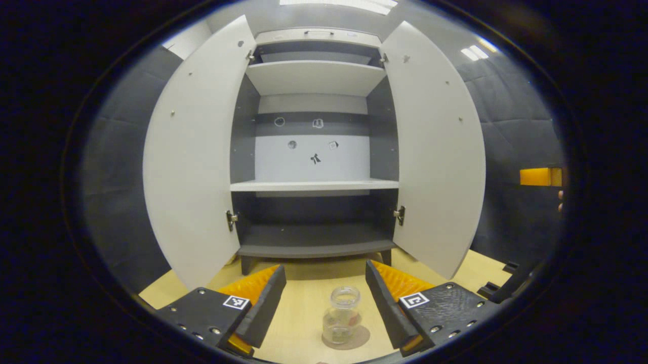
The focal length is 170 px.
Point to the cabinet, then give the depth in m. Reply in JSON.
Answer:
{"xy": [314, 247], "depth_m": 0.436}

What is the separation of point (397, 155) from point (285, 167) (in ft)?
1.484

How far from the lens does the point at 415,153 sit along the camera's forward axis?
1.132 feet

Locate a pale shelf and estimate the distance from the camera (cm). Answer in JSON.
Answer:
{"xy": [314, 186], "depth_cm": 39.0}

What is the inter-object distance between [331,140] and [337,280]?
62.0cm

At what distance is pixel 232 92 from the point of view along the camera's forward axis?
0.344 m

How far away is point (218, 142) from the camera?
32.7 cm

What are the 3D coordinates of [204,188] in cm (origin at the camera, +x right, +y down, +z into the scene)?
(-24.8, 0.9, 27.1)

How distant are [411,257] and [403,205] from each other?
285 mm

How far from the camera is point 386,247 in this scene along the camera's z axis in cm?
42.4

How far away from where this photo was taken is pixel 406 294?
0.074 metres

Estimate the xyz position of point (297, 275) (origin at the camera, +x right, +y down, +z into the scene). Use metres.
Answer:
(-0.085, 0.346, 0.458)

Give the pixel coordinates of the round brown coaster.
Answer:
(360,338)

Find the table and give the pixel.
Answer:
(298, 313)

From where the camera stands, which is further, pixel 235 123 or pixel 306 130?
pixel 306 130

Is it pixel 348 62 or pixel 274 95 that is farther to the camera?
pixel 274 95

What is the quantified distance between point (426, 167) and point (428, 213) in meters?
0.119

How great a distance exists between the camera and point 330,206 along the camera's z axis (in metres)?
0.671

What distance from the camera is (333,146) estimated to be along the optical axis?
688 mm

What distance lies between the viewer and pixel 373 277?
0.111 m

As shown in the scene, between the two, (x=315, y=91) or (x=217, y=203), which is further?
(x=315, y=91)
